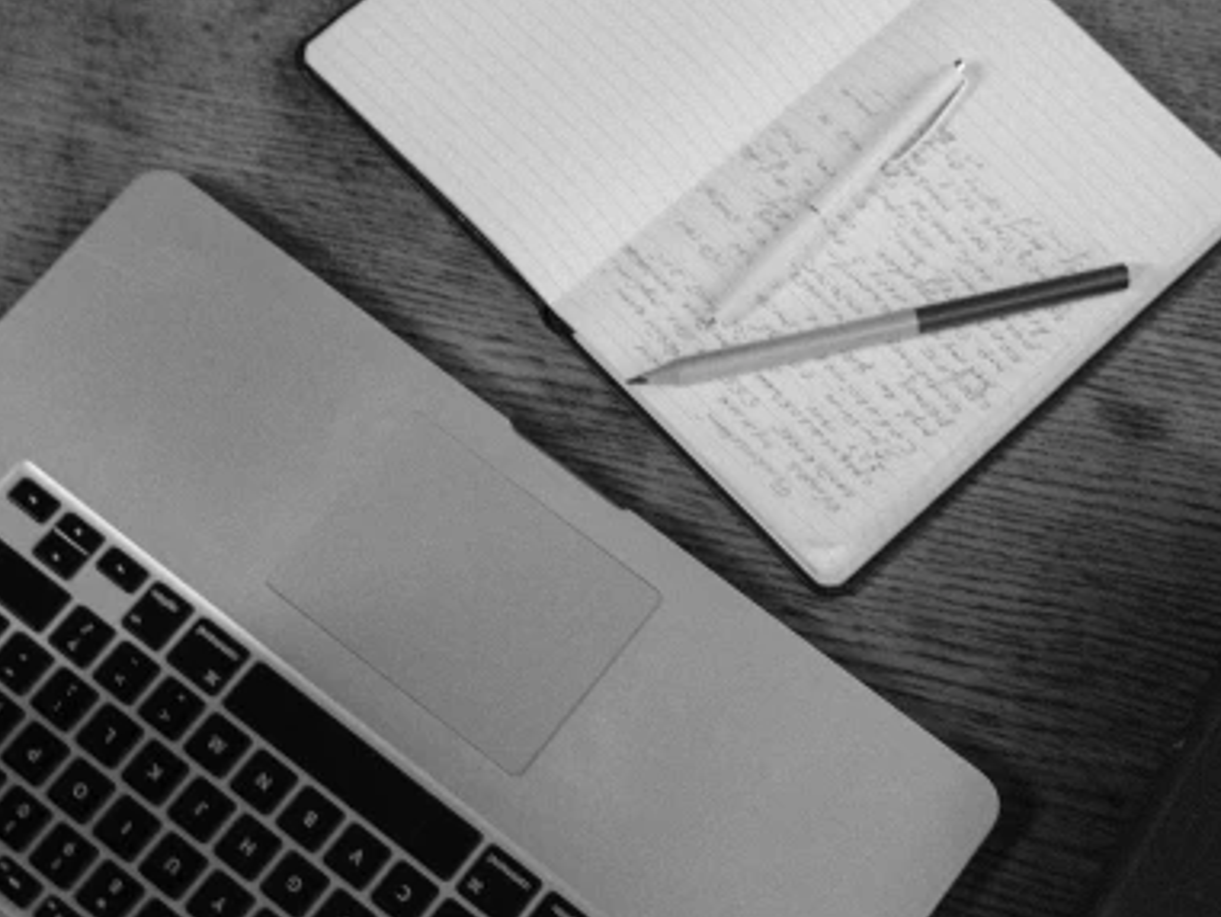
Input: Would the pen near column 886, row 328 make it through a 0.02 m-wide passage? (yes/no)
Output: yes
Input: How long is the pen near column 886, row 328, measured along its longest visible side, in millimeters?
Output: 162 mm
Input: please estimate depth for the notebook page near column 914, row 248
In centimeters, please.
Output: 89.5 cm
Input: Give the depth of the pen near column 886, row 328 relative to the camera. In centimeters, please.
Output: 87.9 cm
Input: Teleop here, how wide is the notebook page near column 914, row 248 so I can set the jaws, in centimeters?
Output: 12.3 cm
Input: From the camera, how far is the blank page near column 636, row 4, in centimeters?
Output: 91.2 cm
